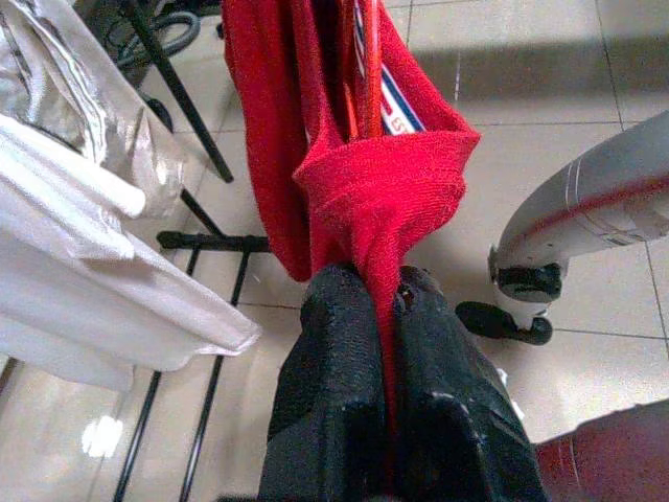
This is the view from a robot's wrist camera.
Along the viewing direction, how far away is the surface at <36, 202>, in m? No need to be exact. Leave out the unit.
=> 0.38
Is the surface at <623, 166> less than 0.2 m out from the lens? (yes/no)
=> no
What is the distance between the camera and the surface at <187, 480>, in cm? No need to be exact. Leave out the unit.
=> 82
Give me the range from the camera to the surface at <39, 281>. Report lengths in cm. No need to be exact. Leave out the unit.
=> 54
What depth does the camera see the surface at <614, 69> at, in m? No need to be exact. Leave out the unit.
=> 1.12
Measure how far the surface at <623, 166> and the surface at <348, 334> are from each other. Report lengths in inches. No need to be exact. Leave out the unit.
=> 15
